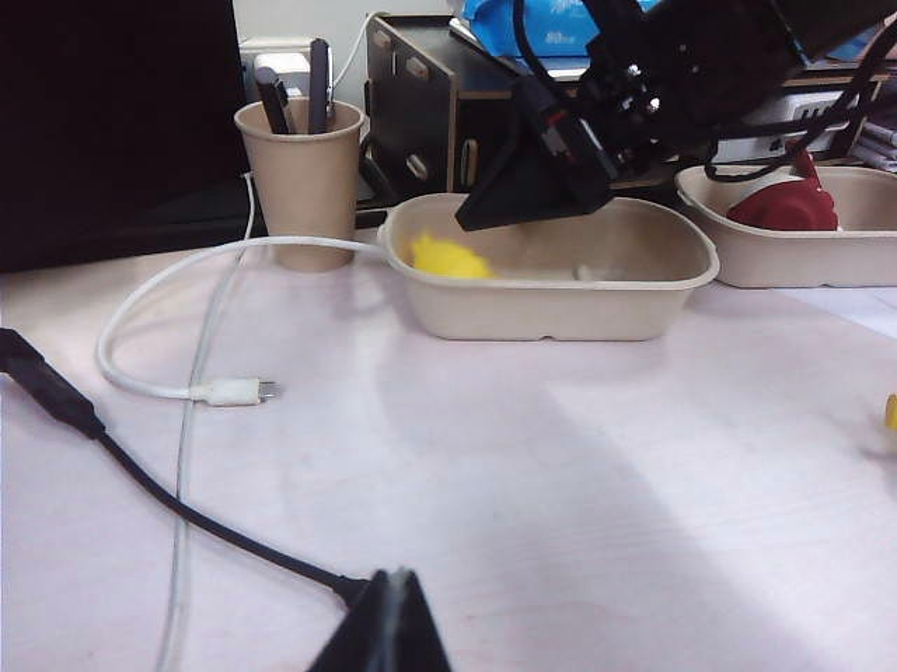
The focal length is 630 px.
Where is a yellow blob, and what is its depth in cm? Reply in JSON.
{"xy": [443, 258], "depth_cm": 39.0}
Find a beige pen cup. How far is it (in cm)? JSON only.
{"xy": [303, 174], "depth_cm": 36.4}
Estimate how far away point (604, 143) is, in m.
0.250
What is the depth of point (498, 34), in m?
0.398
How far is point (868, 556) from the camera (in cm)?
25.1
